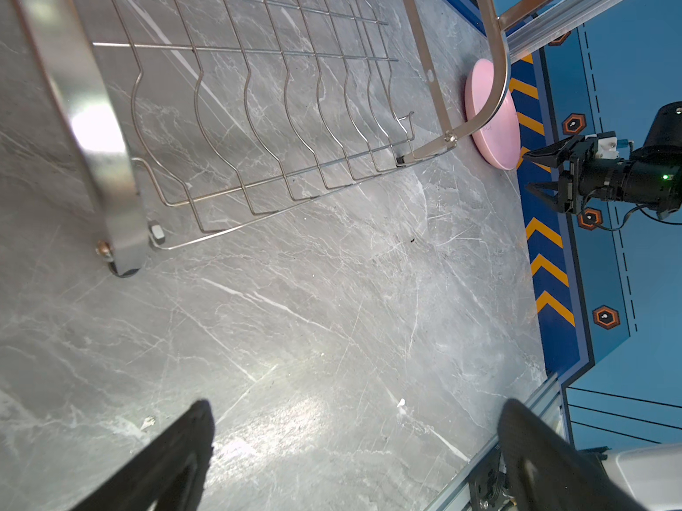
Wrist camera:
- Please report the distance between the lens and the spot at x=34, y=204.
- Its depth is about 0.179 metres.
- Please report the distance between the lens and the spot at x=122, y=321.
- Its depth is about 0.198 metres.
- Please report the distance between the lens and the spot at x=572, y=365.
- Its depth is about 0.637 metres.
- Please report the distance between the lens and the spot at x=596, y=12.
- Its depth is about 0.562 metres.
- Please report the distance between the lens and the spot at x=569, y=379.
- Its depth is about 0.643 metres.
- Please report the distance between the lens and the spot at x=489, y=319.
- Its depth is about 0.491 metres.
